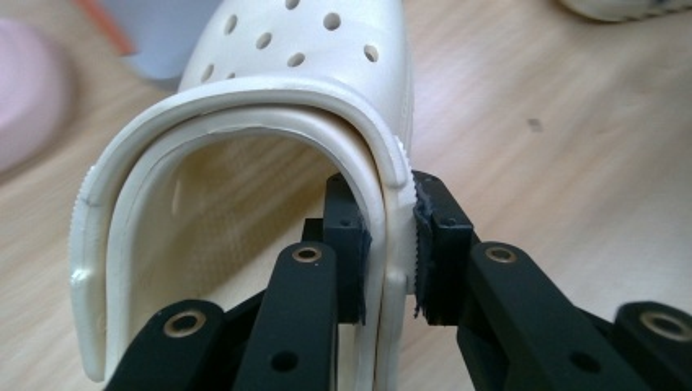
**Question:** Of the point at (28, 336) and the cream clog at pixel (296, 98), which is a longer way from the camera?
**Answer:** The point at (28, 336)

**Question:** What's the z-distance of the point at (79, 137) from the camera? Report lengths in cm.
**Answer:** About 20.4 centimetres

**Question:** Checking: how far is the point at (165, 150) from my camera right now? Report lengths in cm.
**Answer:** About 8.8 centimetres

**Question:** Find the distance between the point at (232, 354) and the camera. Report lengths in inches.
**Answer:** About 2.5 inches

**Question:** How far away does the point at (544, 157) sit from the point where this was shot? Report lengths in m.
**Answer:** About 0.214 metres

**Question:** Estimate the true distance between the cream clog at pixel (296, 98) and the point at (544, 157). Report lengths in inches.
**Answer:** About 7.4 inches

